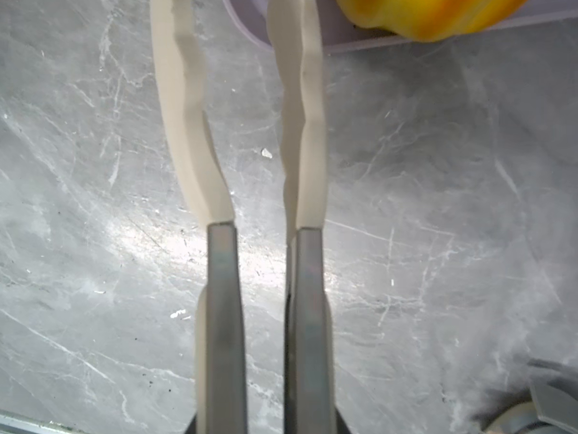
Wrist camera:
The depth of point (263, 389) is 0.22 m.
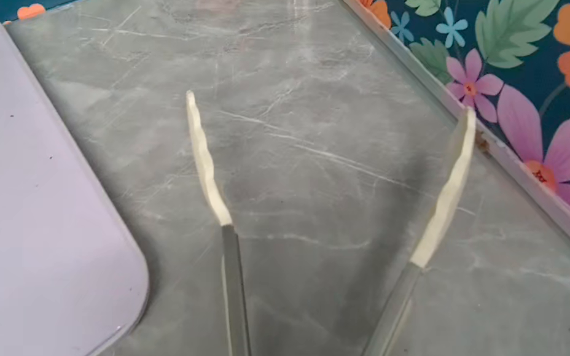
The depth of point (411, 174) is 0.29 m.
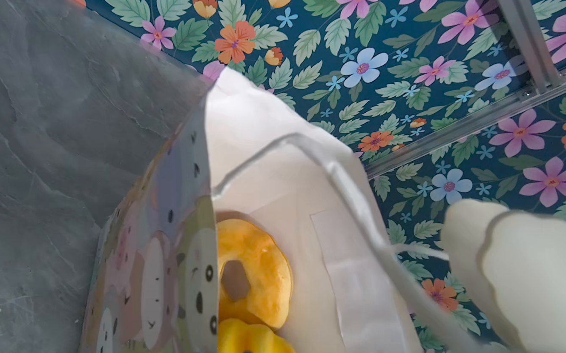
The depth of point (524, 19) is 0.58 m.
